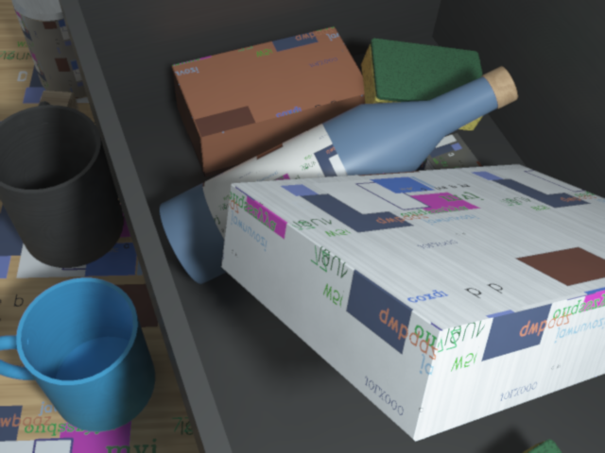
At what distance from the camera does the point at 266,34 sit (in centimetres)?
71.6

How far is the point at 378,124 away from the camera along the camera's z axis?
0.553 metres

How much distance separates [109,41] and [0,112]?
16.1 centimetres

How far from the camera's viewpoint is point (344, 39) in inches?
30.05

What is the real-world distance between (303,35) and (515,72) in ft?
0.687

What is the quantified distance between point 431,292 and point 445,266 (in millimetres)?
36

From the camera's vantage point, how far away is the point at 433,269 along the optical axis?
0.365 m

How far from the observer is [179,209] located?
22.44 inches

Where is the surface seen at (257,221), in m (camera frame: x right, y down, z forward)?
(-0.027, -0.003, 0.423)

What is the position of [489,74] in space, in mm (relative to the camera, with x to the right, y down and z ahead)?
(151, -123, 573)

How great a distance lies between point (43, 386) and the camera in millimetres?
485

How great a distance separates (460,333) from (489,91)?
30.7cm

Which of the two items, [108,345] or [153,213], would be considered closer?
[108,345]

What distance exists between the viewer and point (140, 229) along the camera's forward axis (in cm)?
39.0

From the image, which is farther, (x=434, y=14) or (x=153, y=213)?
(x=434, y=14)

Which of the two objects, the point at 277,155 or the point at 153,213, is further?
the point at 153,213

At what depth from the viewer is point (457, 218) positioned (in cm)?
44.6
